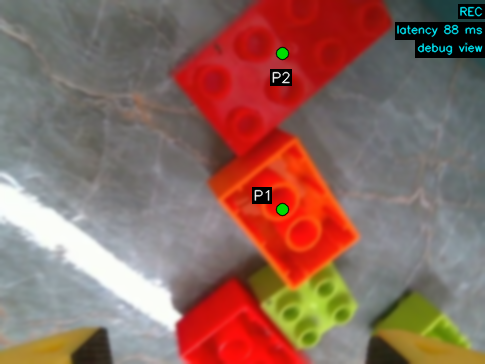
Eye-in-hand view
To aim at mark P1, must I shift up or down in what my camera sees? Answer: up
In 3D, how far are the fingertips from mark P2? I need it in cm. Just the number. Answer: 8.3
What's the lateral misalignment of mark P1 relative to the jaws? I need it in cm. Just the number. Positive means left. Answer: -1.5
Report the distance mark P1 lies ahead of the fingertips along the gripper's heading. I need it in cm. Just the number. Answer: 4.7
